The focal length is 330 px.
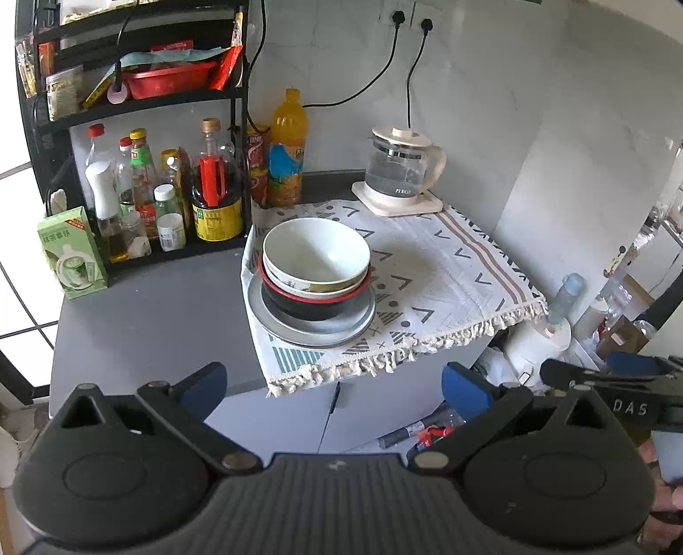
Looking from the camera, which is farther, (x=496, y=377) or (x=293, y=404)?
(x=496, y=377)

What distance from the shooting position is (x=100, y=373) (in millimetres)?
385

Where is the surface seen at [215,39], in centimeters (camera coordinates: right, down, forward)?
(-24.6, -47.2, 48.7)

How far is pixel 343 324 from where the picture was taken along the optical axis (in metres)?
0.47

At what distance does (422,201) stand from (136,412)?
85.2cm

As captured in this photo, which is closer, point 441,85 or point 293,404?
point 293,404

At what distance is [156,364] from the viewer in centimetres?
42.3

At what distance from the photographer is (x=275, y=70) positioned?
0.61 meters

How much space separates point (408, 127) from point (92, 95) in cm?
79.3

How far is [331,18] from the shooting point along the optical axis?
0.56 meters

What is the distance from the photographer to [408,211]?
805 millimetres

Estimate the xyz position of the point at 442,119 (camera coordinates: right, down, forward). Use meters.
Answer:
(0.305, -0.478, 0.879)

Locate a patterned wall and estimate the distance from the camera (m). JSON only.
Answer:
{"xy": [313, 287], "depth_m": 0.414}

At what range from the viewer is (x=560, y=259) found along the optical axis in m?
1.11

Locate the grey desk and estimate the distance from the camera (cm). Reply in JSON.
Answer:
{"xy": [154, 318], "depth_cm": 48.2}

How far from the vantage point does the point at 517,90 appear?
0.89m

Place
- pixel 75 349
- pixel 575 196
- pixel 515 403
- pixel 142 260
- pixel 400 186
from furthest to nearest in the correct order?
pixel 575 196, pixel 400 186, pixel 142 260, pixel 75 349, pixel 515 403

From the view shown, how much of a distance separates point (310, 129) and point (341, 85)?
136mm

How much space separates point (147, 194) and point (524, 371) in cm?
119.7
